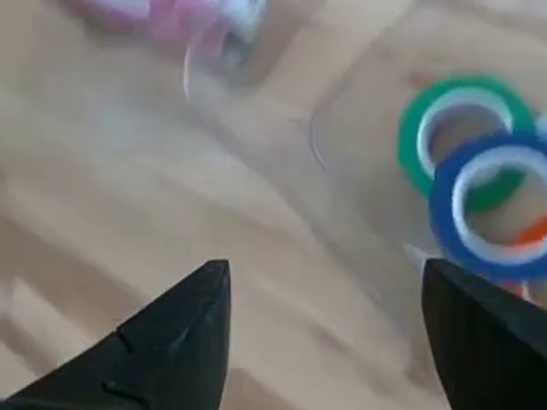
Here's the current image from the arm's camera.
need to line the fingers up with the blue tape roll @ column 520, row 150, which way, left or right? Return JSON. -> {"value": "right"}
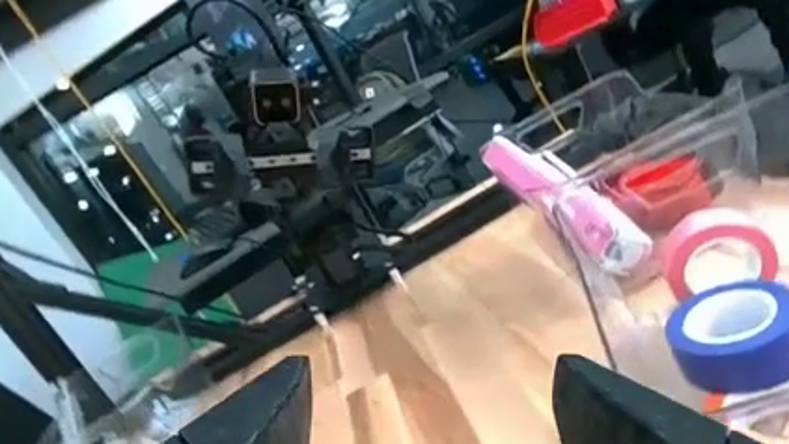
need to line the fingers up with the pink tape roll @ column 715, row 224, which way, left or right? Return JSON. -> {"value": "right"}
